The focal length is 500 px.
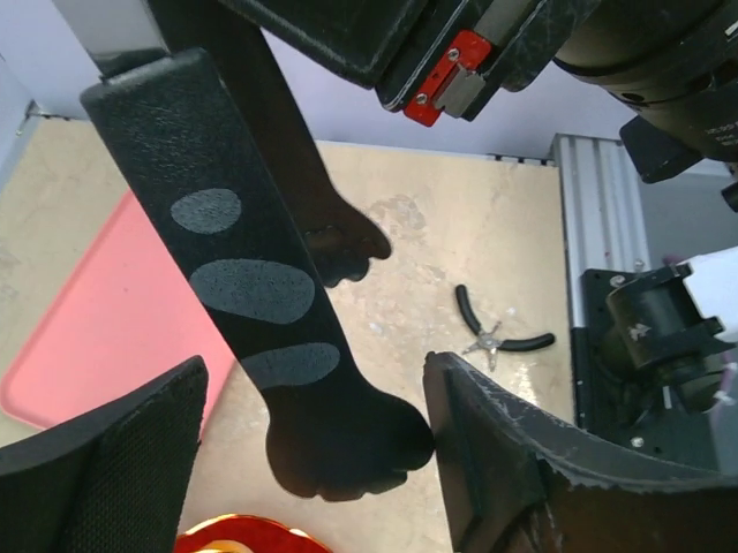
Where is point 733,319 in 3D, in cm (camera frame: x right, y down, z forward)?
(26.0, 3.1, 36.1)

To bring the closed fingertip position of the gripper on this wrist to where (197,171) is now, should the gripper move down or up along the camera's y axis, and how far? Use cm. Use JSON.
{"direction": "up", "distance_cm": 4.6}

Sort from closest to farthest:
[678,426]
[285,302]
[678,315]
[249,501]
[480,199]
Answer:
1. [285,302]
2. [678,315]
3. [249,501]
4. [678,426]
5. [480,199]

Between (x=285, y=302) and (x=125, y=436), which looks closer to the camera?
(x=125, y=436)

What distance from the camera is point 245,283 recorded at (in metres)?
0.10

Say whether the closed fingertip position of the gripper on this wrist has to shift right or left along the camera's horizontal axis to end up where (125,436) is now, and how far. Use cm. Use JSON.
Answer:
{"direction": "left", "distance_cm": 2.9}

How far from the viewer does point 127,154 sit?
0.289 ft

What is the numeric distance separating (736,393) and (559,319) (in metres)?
0.18

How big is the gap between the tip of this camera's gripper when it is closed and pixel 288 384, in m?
0.03

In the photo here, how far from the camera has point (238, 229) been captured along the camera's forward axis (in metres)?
0.10

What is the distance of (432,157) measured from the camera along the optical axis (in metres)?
0.65

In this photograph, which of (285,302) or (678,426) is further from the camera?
(678,426)

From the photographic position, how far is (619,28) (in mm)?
116

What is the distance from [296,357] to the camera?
0.11m

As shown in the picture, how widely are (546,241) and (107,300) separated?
50.6 centimetres

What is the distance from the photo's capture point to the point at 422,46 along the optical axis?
0.320 ft

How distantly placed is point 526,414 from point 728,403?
20.90 inches

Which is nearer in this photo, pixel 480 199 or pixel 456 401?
pixel 456 401

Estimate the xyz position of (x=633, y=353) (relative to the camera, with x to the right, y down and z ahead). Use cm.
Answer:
(21.4, 6.2, 40.7)

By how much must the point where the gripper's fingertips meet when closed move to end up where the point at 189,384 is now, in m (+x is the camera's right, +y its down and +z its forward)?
(-0.031, 0.001, -0.025)

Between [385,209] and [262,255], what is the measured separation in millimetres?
513

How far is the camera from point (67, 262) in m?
0.56

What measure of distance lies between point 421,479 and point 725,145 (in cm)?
39.3

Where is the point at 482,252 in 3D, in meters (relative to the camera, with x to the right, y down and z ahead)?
(0.131, -0.027, 0.581)

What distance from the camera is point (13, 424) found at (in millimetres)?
478

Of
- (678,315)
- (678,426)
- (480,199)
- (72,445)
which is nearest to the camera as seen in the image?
(72,445)

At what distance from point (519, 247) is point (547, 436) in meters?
0.53
